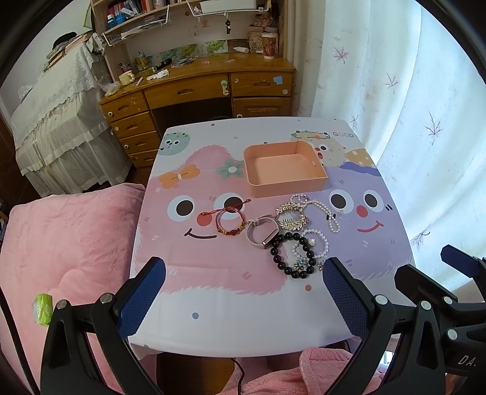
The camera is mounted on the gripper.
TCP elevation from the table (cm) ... 22
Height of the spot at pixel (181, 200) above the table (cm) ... 0
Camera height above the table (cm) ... 35
